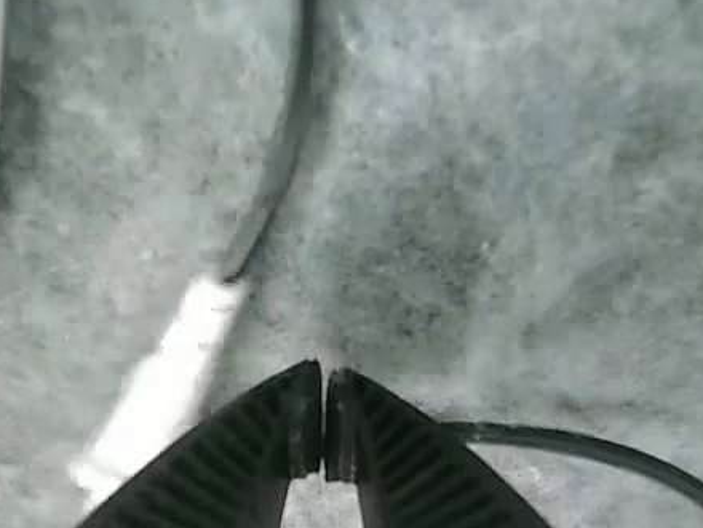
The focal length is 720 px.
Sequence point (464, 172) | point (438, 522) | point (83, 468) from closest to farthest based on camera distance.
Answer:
point (438, 522) → point (464, 172) → point (83, 468)

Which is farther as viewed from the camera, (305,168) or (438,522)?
(305,168)

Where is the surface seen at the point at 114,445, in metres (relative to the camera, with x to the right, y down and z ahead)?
(-0.047, 0.036, 0.143)

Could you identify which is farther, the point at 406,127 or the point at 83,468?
the point at 83,468

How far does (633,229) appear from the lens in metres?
0.116

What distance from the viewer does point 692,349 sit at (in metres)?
0.128

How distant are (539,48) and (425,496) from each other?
63 millimetres

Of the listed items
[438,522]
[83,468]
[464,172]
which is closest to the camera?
[438,522]

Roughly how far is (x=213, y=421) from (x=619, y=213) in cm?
7.1

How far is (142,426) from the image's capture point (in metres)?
0.140

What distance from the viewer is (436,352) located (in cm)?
13.0

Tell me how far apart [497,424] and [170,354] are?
0.206ft

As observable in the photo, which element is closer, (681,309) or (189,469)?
(189,469)

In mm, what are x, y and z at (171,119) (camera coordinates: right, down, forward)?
(-27, -22, 109)

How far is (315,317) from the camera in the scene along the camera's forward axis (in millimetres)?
127

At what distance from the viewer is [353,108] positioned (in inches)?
4.23

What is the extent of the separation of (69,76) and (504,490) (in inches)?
3.33

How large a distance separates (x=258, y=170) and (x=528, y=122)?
4.2 cm

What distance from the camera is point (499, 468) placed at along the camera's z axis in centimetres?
14.4

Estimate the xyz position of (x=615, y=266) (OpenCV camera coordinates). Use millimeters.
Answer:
(44, 0, 120)

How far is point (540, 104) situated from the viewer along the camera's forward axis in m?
0.106

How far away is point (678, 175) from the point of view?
0.365ft
